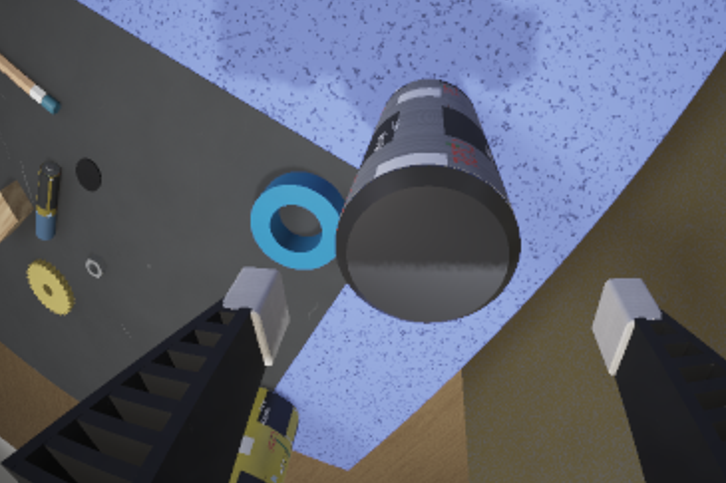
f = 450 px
Of the battery and the can at <428, 211>, which is nearer to your fingertips?

the can

Tell me the up/down offset of the pencil relative to the end effector's line of sight in the wrist image.

up by 0.058 metres

what in-plane offset gets the end effector aligned with the can at <259, 468> in the wrist cam view

left by 0.129 metres / down by 0.225 metres

How far to the left or right of where the gripper is pointing is the pencil?

left by 0.303 metres

Estimate the left/right move needed to align the gripper with the block at <6, 211>.

left by 0.346 metres

how much to nudge the hand left or right for the nut

left by 0.266 metres

Tell me the sideways offset of the roll of tape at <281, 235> relative to the end effector.

left by 0.096 metres

